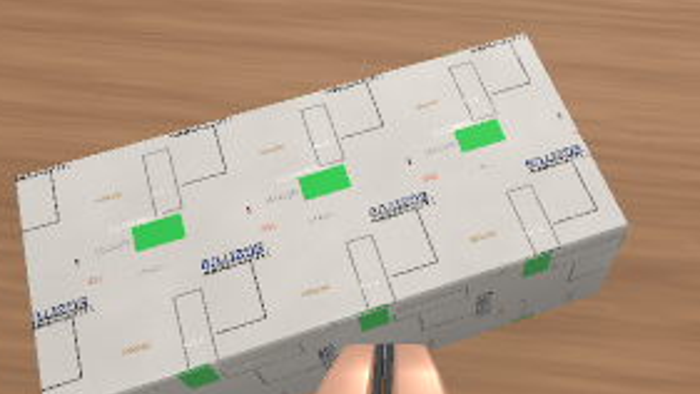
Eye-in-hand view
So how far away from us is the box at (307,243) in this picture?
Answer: I'd estimate 22.7cm.
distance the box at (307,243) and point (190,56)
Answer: Looks like 14.9cm.
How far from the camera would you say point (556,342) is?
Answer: Depth: 25.6cm.
